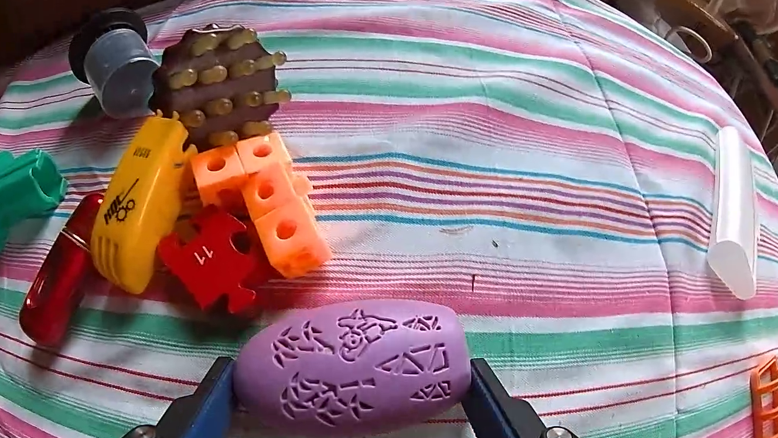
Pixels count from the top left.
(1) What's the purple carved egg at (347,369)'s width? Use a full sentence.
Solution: The true width of the purple carved egg at (347,369) is 0.039 m.
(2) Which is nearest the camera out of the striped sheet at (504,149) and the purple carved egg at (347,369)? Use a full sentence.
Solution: Between the striped sheet at (504,149) and the purple carved egg at (347,369), the one closer to the camera is the purple carved egg.
